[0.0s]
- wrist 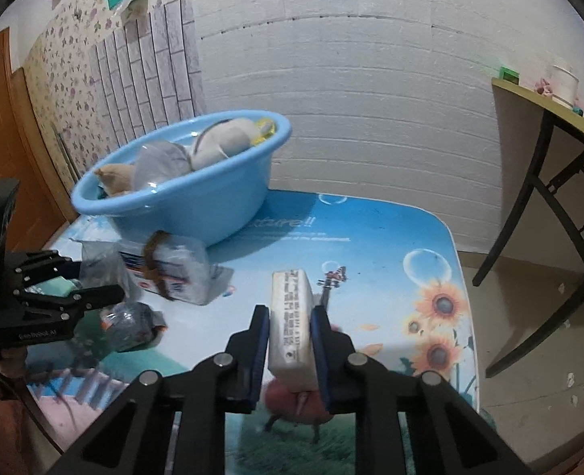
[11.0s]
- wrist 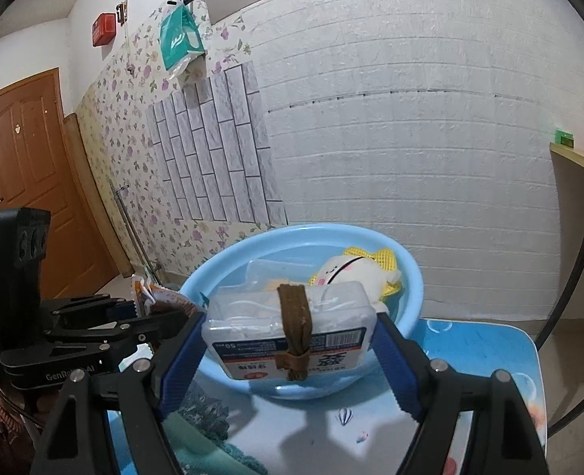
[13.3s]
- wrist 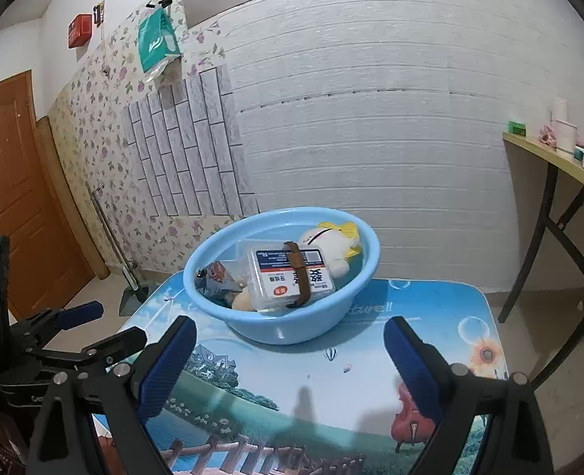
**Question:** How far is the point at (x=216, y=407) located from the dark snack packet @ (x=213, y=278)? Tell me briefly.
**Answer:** ~14.9 cm

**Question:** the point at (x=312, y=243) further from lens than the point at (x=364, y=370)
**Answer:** Yep.

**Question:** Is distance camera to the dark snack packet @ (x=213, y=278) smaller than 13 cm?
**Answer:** Nope.

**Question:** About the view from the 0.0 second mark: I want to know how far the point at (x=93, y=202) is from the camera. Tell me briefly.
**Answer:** Around 14.5 cm.

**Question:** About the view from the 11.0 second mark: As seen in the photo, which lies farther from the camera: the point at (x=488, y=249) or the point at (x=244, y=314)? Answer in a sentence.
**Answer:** The point at (x=488, y=249) is the farther one.

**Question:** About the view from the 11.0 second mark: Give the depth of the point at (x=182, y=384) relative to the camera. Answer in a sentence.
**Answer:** It's 7.3 cm away.

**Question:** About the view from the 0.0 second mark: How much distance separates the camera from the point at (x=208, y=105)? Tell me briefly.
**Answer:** 73.1 cm from the camera.

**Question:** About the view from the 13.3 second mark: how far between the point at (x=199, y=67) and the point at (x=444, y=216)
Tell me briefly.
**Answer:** Somewhere around 101.2 cm.

